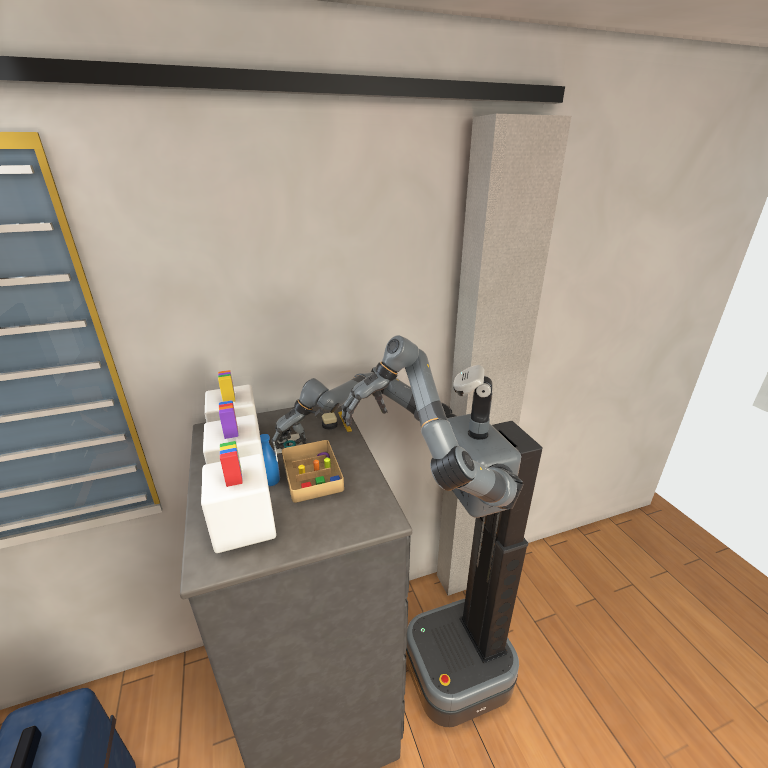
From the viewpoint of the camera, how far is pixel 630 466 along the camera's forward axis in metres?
2.85

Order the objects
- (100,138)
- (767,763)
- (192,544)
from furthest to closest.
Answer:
(767,763) > (100,138) > (192,544)

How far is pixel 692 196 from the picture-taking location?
2.02 meters

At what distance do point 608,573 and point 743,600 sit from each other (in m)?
0.72

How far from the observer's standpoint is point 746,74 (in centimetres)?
182.8

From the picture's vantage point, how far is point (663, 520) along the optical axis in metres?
3.02

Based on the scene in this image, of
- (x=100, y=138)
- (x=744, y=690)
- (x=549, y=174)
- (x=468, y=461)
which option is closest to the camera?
(x=468, y=461)

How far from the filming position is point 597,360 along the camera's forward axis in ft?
7.54

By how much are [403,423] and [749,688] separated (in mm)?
2108

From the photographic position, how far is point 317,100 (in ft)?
4.44

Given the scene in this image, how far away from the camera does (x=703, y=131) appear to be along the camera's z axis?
6.178 feet

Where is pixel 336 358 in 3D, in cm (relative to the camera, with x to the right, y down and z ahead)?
(-19.7, -10.6, 177.5)

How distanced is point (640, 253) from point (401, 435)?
4.774 feet

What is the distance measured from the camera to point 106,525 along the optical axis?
1.76m

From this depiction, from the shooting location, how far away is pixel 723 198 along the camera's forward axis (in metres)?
2.09

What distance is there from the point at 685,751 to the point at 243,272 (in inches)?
106.22

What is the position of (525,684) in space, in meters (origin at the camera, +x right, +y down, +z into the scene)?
(0.690, 1.466, 2.086)

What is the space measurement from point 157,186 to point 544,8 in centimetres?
131.3

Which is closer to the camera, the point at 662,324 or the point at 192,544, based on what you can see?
the point at 192,544

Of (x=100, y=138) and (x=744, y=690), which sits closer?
(x=100, y=138)

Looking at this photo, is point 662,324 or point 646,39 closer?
point 646,39

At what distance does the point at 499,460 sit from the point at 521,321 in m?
0.72

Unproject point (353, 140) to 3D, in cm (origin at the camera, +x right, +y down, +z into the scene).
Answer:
(-10.3, -81.9, 143.7)
